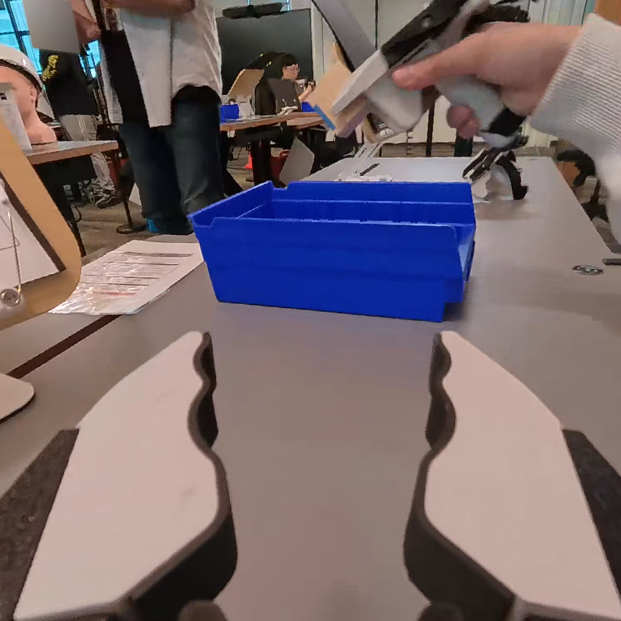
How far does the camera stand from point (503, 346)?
0.415m

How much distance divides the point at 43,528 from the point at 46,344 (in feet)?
1.564

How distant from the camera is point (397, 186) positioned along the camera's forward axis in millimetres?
623

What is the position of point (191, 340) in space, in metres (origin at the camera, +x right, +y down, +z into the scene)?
(-0.030, 0.009, 0.119)

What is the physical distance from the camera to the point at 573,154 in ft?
9.450

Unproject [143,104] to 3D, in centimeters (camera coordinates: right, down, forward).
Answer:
(-59.6, -71.7, 178.9)

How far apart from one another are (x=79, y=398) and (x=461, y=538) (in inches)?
15.28

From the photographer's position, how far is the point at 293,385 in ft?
1.250

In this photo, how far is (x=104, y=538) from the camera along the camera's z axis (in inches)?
2.57

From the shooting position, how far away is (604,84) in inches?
13.45

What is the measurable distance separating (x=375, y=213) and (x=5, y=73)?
2.172 metres

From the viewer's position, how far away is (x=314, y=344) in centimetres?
44.5

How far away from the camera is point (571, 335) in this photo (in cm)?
42.7

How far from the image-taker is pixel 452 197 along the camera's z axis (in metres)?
0.604

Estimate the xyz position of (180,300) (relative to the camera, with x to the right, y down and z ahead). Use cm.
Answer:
(-15.6, -0.6, 56.9)
